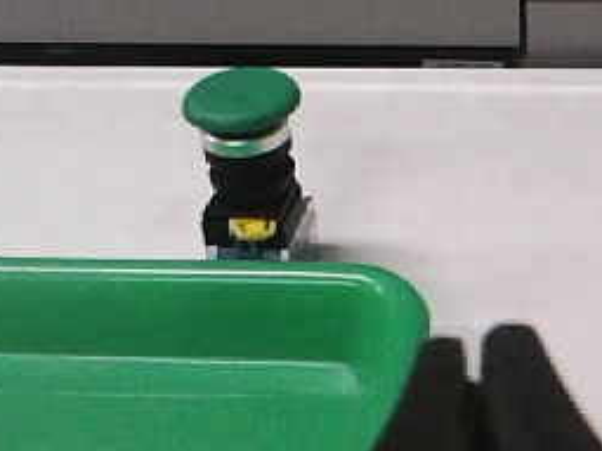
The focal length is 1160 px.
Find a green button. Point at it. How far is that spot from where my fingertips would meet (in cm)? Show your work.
Where the fingertips would meet: pixel (497, 421), depth ≈ 11.7 cm
Green button: pixel (246, 100), depth ≈ 37.7 cm
Ahead = object depth - fingertip depth = 37.7 - 11.7 = 26.0 cm
Right of the fingertips ≈ -7.5 cm
Down from the fingertips ≈ -3.3 cm
Straight-line distance = sqrt(ahead^2 + right^2 + down^2) = sqrt(26.0^2 + (-7.5)^2 + (-3.3)^2) = 27.3 cm
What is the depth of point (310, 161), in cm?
49.0
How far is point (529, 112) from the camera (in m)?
0.517
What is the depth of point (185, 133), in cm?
51.4
